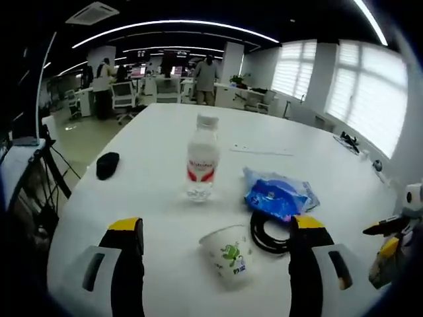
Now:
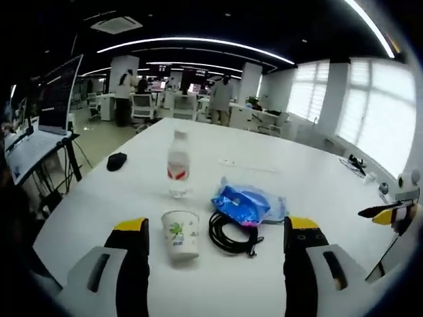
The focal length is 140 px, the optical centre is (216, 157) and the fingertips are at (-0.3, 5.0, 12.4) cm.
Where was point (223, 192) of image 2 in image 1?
[254, 187]
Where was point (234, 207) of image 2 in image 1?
[271, 203]
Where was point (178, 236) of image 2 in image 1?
[238, 261]
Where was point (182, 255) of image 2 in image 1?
[244, 279]
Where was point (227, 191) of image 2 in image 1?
[260, 185]
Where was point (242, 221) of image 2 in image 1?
[284, 217]
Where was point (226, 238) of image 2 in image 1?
[272, 239]
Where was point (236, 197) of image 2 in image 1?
[269, 190]
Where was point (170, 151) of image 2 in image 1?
[190, 146]
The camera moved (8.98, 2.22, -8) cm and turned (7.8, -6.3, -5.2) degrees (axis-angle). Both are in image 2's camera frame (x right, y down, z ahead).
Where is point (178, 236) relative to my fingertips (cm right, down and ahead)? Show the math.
Match in image 1: (238, 261)
Lens distortion: too large to triangulate
Depth by eye ≈ 19.7 cm
Right of the camera ≈ -6.1 cm
Down from the camera ≈ 13.0 cm
Offset = (right, down, depth) − fingertips = (-6.1, 13.0, 19.7) − (-0.3, 5.0, 12.4) = (-5.8, 8.0, 7.3) cm
Is that point where the fingertips would close? no
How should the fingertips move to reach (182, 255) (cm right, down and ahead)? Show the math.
Match in image 1: (244, 279)
Lens distortion: too large to triangulate
Depth by eye ≈ 18.2 cm
Right of the camera ≈ -5.5 cm
Down from the camera ≈ 16.1 cm
Offset = (right, down, depth) − fingertips = (-5.5, 16.1, 18.2) − (-0.3, 5.0, 12.4) = (-5.2, 11.1, 5.8) cm
Is that point where the fingertips would close? no
